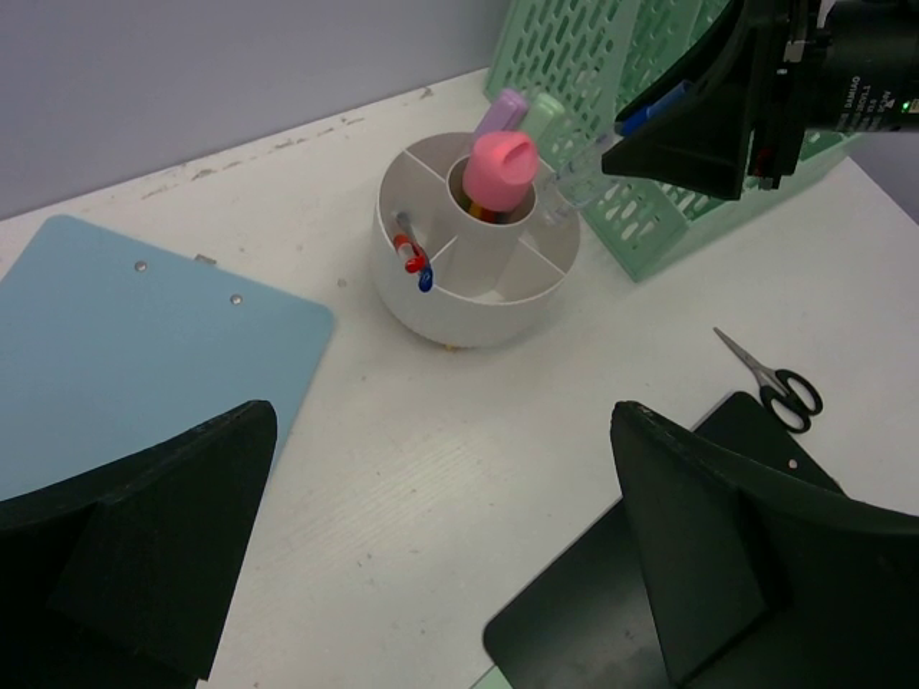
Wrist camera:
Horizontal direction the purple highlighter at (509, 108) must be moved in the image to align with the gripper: left.
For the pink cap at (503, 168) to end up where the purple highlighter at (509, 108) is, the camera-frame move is 0.8 centimetres to the right, 6.2 centimetres up and 5.9 centimetres forward.
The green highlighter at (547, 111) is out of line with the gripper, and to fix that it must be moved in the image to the left.
